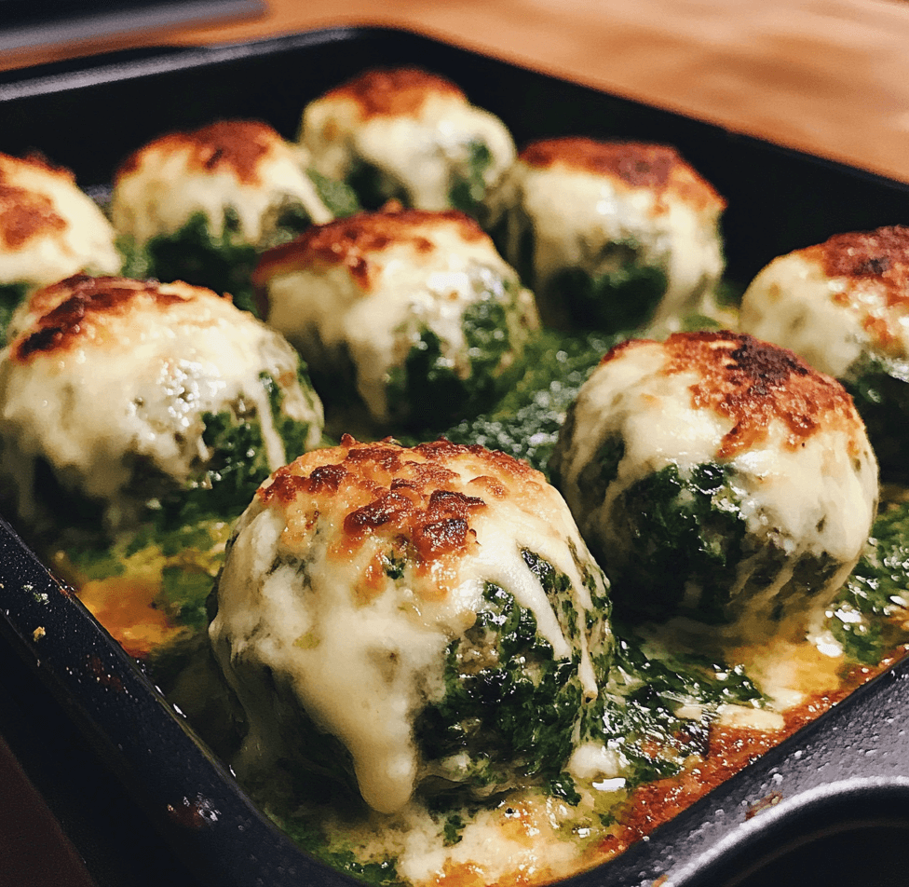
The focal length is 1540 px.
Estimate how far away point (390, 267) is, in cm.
27.4
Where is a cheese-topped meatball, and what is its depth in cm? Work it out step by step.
Location: (411, 620)
Opposite edges: (215, 590), (609, 657)
Apparent size = sqrt((609 - 215)^2 + (657 - 590)^2) = 400 px
Actual size: about 5.2 cm
Distance = focal length * actual size / apparent size = 1540 * 5.2 / 400 = 20.0 cm
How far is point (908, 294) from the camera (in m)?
0.26
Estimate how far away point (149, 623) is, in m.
0.23
